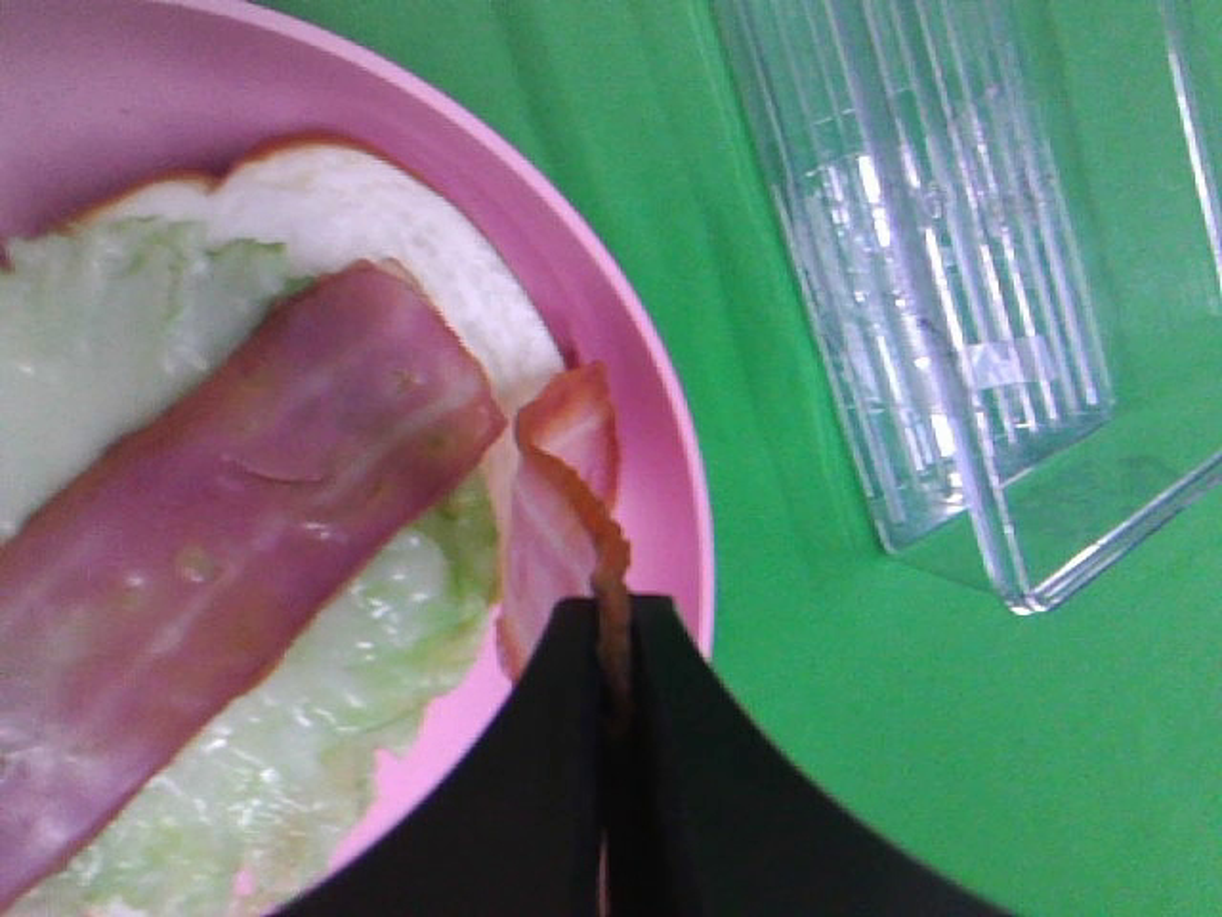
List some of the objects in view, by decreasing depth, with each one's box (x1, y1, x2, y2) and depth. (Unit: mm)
clear plastic container: [714, 0, 1222, 613], 305 mm
bread slice: [73, 138, 563, 531], 174 mm
pink plate: [0, 0, 714, 860], 168 mm
lettuce leaf: [0, 220, 496, 915], 154 mm

